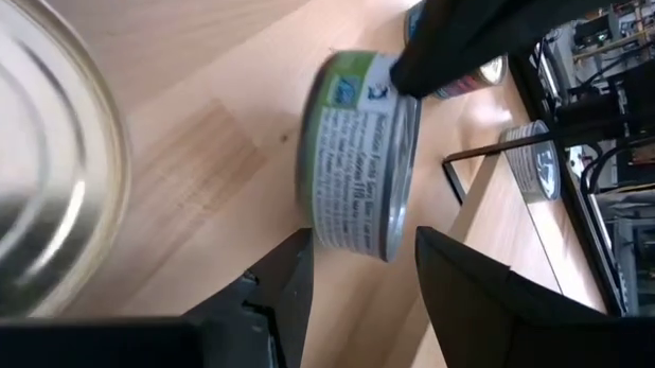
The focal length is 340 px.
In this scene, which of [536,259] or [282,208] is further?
[536,259]

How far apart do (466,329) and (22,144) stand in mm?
128

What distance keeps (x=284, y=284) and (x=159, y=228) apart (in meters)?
0.074

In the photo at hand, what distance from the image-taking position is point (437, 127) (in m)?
0.273

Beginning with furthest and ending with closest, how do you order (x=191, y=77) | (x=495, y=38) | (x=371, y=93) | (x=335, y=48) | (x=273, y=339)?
1. (x=335, y=48)
2. (x=191, y=77)
3. (x=371, y=93)
4. (x=495, y=38)
5. (x=273, y=339)

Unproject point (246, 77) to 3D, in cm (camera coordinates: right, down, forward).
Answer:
(-3.7, -4.8, 15.6)

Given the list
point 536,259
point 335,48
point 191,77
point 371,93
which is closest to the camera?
point 371,93

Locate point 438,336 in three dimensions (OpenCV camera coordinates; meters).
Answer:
(0.029, 0.040, 0.090)

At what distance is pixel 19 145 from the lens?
0.320ft

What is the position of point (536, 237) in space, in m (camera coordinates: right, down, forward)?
(0.159, 0.040, 0.261)

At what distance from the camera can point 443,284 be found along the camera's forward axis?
8.6 centimetres

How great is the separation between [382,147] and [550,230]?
1.414 feet

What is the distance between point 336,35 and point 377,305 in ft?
0.518

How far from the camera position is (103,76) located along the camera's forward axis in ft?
0.380

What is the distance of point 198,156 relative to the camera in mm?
135

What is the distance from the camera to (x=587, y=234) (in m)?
0.522

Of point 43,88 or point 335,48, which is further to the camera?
point 335,48

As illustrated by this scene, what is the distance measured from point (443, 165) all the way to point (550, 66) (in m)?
0.295

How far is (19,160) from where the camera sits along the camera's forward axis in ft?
0.319

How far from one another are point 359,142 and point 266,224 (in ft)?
0.200

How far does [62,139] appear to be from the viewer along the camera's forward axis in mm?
105

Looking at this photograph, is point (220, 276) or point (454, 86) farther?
point (454, 86)

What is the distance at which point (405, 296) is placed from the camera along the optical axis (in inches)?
8.37
